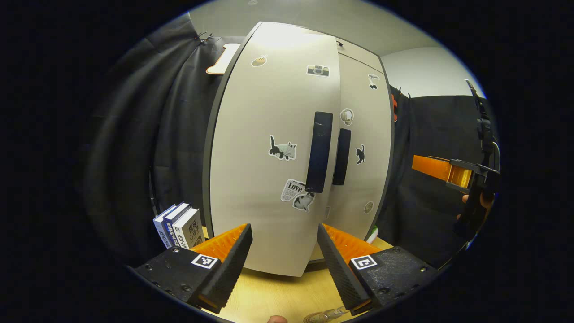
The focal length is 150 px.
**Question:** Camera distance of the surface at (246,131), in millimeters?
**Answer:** The depth is 263 mm.

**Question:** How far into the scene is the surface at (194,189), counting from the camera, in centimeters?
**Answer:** The surface at (194,189) sits about 61.8 cm away.

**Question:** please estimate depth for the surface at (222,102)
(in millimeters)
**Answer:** Maybe 259 mm.

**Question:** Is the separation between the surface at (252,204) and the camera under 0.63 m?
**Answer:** yes

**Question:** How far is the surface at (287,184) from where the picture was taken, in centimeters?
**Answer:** Around 26.8 cm.

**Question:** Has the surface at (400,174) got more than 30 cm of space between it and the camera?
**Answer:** yes

